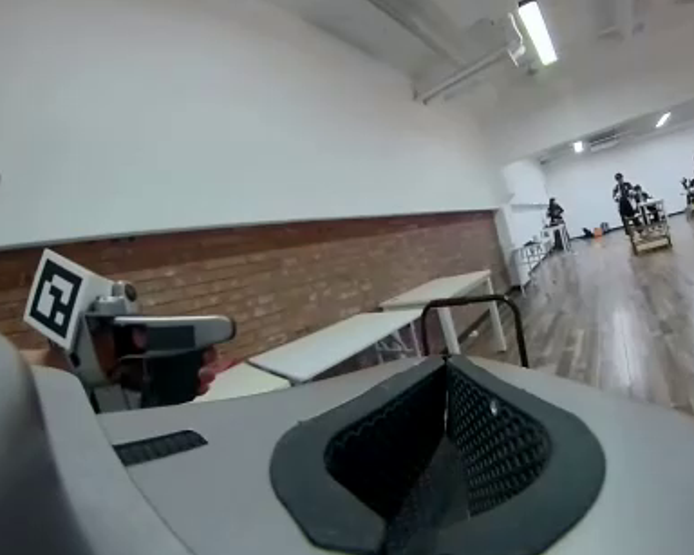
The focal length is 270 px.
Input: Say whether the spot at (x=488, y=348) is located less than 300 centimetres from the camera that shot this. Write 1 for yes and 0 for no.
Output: 1
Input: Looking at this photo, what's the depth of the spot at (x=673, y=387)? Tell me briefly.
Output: Somewhere near 73 centimetres.
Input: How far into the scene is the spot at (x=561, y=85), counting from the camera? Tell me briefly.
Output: It's 236 centimetres away.
